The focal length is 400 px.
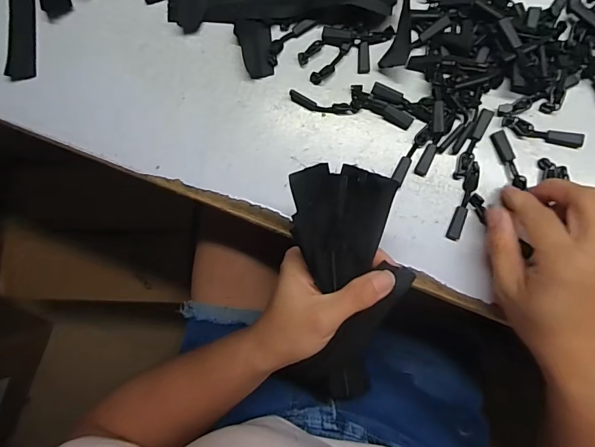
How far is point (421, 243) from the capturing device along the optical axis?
303mm

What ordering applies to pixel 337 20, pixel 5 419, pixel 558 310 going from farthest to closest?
1. pixel 5 419
2. pixel 337 20
3. pixel 558 310

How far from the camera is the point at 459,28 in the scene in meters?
0.309

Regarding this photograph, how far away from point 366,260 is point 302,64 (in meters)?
0.171

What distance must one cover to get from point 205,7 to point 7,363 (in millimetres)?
1097

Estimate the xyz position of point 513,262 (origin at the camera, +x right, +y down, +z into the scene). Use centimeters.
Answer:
(13.7, 2.5, 25.8)

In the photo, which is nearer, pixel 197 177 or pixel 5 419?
pixel 197 177

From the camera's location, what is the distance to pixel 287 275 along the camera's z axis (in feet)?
0.884

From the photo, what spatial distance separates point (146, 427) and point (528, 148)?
1.159 ft

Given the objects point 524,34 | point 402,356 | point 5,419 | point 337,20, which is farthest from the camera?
point 5,419

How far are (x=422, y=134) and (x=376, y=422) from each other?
24.8cm

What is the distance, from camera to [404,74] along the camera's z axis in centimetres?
31.6

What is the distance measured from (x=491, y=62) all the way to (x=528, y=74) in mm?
30

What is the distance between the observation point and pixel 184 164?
1.085 feet

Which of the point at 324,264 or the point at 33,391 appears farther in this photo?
the point at 33,391

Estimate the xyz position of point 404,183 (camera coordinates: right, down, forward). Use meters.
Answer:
(0.082, -0.031, 0.307)

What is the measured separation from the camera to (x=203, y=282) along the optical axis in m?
0.447

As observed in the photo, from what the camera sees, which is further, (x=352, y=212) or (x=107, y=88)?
(x=107, y=88)

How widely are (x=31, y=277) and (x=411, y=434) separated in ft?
2.953

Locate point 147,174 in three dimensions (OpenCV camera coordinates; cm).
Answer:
(-12.7, -4.1, 33.3)

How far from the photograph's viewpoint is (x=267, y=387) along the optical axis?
1.204ft

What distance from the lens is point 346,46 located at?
1.047ft

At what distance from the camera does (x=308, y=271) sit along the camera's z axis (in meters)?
0.259
